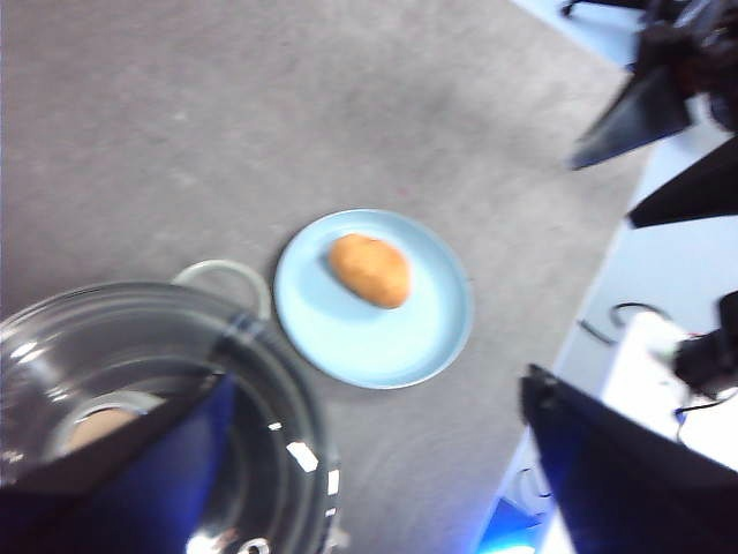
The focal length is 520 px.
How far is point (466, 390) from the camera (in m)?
0.523
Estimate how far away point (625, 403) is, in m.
0.585
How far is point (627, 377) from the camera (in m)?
0.602
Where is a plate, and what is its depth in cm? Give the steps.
Location: (369, 335)
Opposite edges: (275, 298), (471, 298)
Span in pixels = 471 - 275 = 196 px
Physical span: about 20.1 cm
Depth = focal length * physical span / span in pixels = 520 * 20.1 / 196 = 53.3 cm
